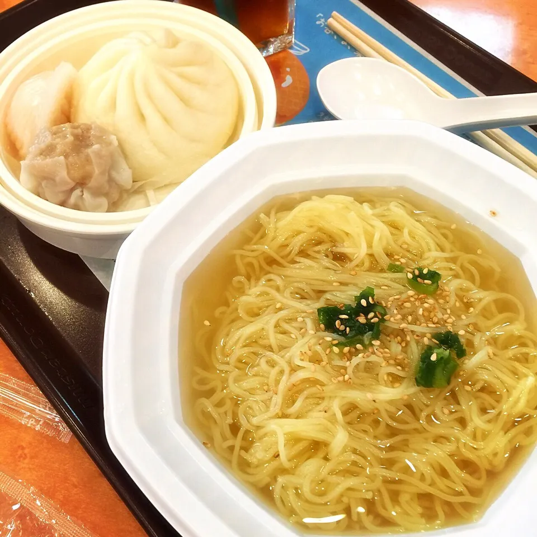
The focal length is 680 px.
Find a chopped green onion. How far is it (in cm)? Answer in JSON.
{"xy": [354, 318], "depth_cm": 28.2}
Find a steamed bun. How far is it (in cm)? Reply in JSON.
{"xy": [159, 103], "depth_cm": 35.0}
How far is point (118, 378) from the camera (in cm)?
24.9
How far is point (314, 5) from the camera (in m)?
0.43
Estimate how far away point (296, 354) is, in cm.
28.0
